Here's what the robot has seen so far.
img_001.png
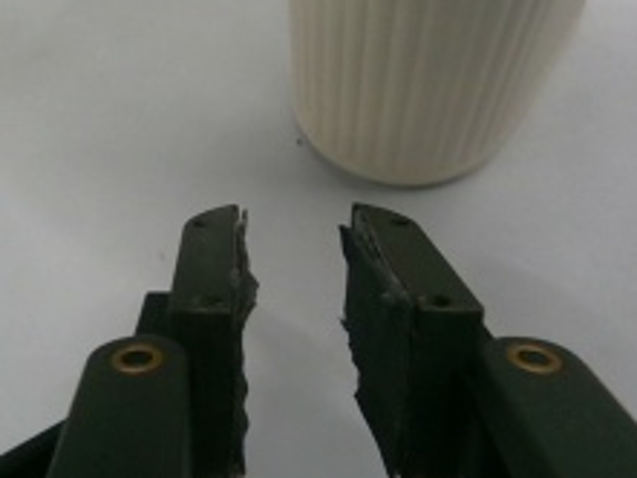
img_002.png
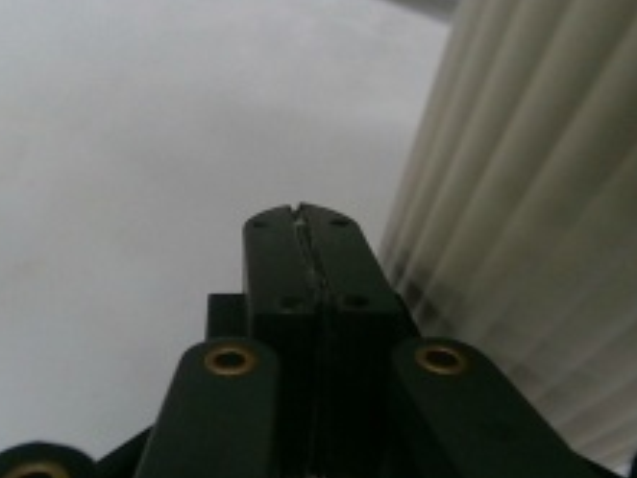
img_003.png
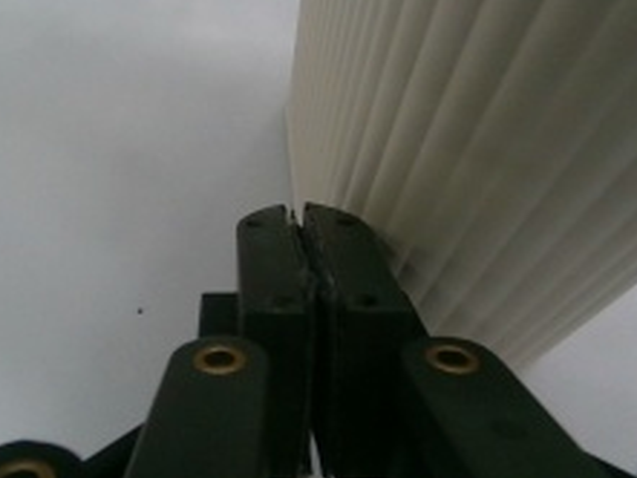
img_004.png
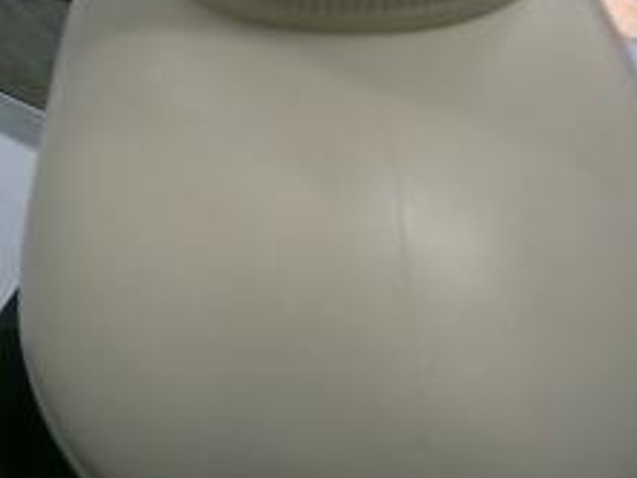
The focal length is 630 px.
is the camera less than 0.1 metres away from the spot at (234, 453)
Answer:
Yes
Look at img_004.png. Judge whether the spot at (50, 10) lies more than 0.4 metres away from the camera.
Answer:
No
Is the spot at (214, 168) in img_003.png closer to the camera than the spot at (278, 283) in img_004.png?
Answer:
No
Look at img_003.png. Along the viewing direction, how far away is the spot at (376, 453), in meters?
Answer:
0.080
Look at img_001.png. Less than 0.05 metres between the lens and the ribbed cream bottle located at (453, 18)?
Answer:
No
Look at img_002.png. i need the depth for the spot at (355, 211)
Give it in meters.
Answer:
0.161
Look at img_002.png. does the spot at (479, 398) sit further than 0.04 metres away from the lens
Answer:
Yes
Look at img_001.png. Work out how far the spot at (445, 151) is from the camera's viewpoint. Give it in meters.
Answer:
0.144
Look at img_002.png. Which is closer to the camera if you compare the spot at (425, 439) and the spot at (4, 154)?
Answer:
spot at (425, 439)
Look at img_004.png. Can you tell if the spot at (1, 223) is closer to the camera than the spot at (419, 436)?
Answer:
No
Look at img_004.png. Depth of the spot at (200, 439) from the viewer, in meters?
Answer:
0.060
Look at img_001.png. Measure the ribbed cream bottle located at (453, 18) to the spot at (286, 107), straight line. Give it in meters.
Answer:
0.065
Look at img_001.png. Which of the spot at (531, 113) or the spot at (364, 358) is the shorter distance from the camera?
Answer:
spot at (364, 358)
